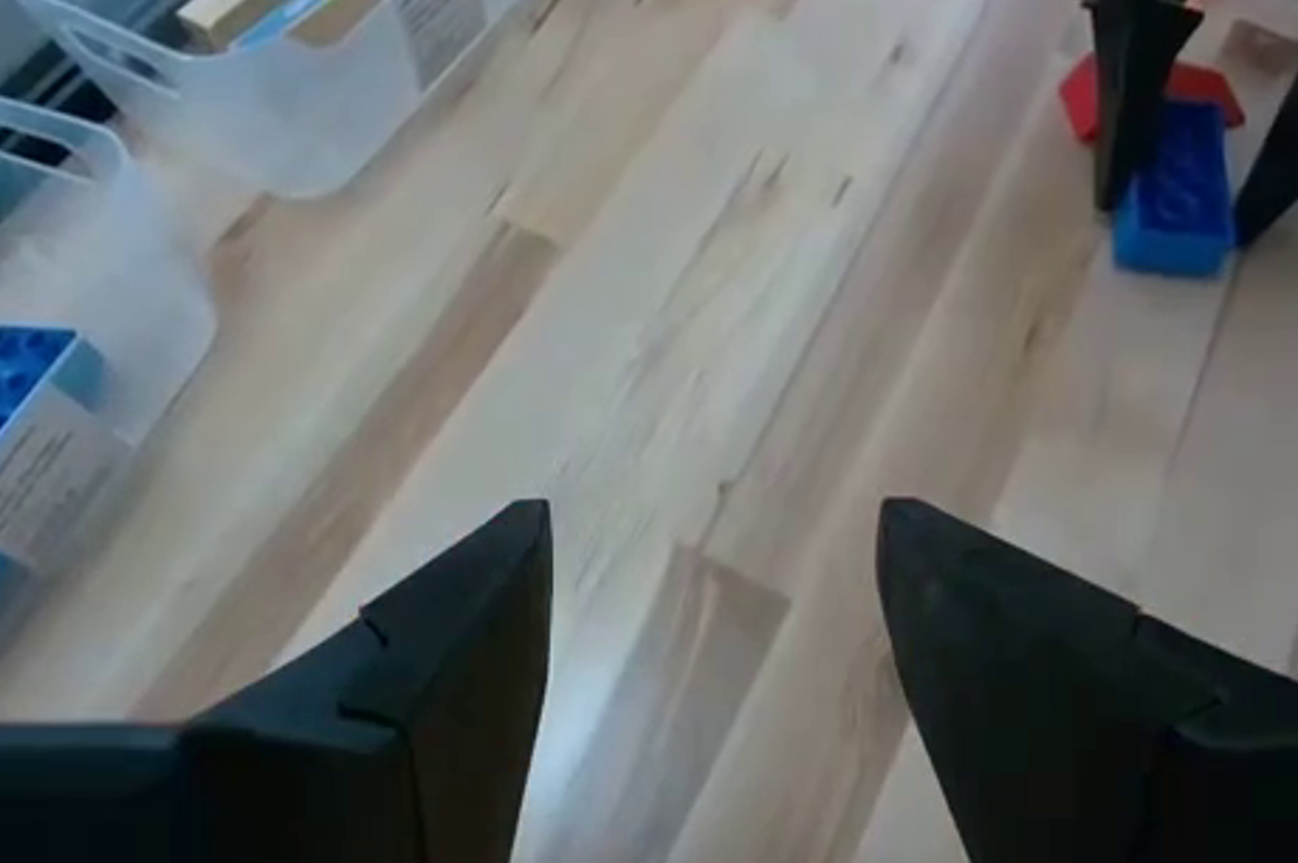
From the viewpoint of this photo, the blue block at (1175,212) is 31 centimetres away.
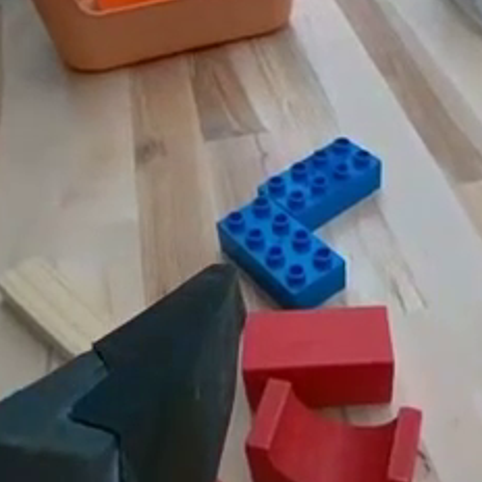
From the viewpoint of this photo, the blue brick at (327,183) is 37 centimetres away.
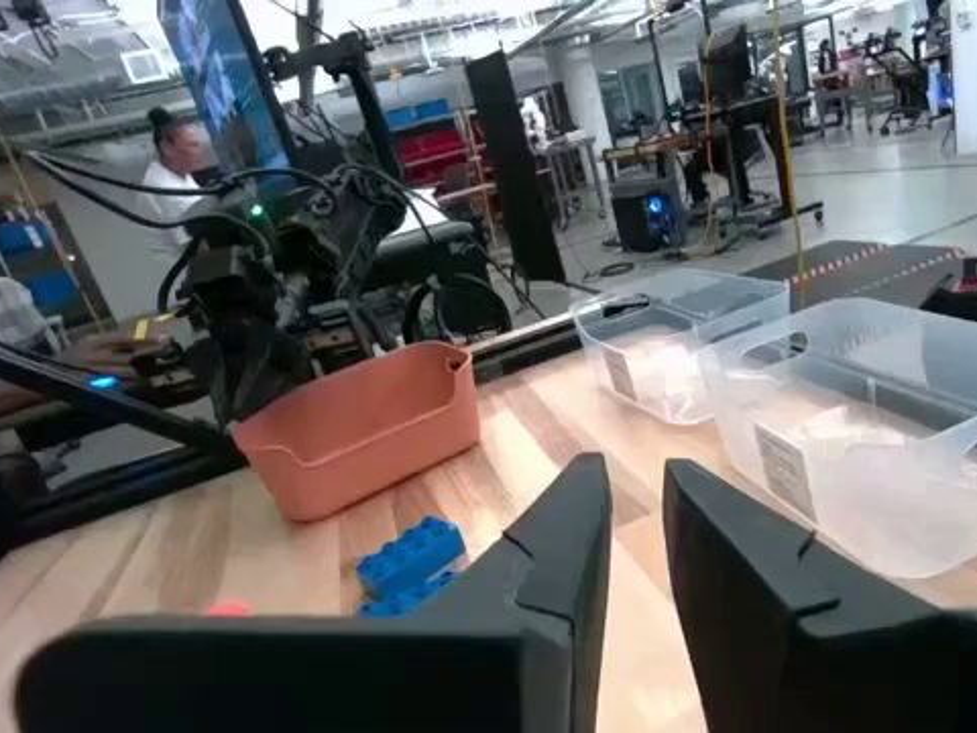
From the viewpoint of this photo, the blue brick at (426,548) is 43 centimetres away.
